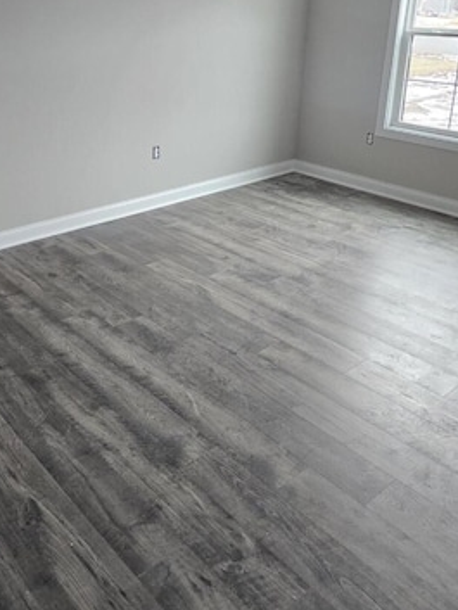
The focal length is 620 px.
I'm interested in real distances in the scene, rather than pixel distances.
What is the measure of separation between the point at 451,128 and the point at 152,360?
348 cm

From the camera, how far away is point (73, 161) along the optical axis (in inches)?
169

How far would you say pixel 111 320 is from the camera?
3.35 metres

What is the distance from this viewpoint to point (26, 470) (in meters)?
2.33

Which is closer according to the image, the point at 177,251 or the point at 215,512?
the point at 215,512

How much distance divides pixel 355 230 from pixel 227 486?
2.89m

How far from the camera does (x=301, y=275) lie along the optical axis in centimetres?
405

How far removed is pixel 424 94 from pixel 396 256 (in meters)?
1.70

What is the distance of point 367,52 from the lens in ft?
17.7

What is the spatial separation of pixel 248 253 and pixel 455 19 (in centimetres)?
256

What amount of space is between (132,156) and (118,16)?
107cm

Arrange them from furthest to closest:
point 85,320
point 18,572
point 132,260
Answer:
1. point 132,260
2. point 85,320
3. point 18,572

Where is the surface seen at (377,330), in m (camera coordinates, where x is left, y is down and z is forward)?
(-0.74, 0.09, 3.52)

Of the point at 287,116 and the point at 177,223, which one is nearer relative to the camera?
the point at 177,223

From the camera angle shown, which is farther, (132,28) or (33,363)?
(132,28)

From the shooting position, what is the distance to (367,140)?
565cm

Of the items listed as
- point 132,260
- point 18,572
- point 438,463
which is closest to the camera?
point 18,572

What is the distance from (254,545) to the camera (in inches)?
86.3

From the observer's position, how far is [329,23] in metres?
5.56

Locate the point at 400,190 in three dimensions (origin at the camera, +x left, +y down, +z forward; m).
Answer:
(-1.42, -1.02, 5.57)

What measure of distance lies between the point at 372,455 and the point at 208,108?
3.41 meters

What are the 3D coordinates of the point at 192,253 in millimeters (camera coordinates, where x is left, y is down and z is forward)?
(261, -373, 4244)

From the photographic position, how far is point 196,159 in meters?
5.26
